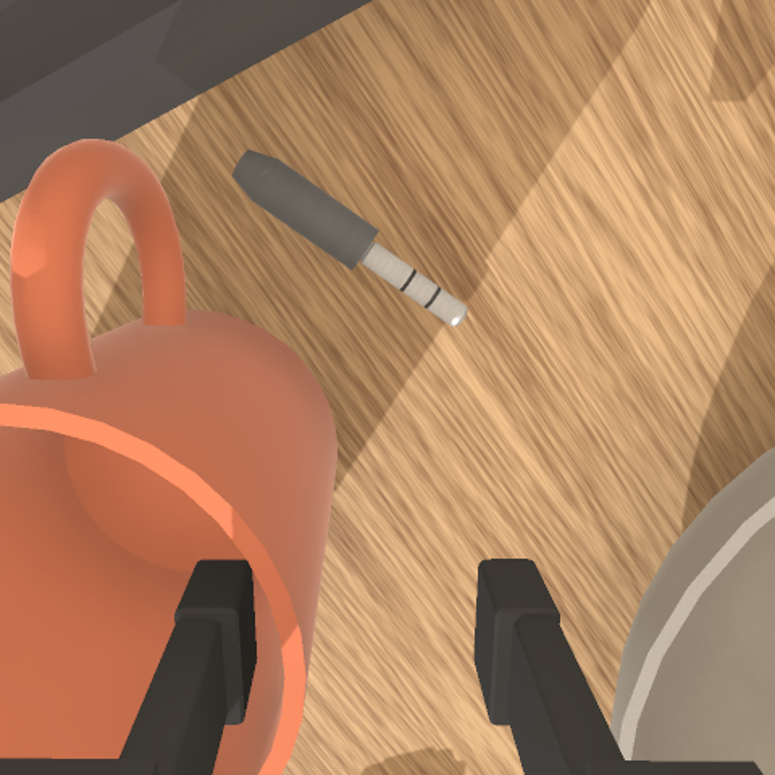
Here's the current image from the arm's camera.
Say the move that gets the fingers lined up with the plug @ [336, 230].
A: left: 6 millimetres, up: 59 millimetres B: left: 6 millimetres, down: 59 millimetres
A
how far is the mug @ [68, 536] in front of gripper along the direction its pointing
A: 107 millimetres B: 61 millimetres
B
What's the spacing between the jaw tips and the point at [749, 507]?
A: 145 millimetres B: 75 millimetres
B
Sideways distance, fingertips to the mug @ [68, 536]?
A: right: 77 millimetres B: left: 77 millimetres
B
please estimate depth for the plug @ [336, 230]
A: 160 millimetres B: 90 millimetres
A
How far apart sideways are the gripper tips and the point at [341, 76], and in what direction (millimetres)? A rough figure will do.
left: 5 millimetres
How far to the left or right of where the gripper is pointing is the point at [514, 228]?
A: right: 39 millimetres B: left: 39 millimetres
A
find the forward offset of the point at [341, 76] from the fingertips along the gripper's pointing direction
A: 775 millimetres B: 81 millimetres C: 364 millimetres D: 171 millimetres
B
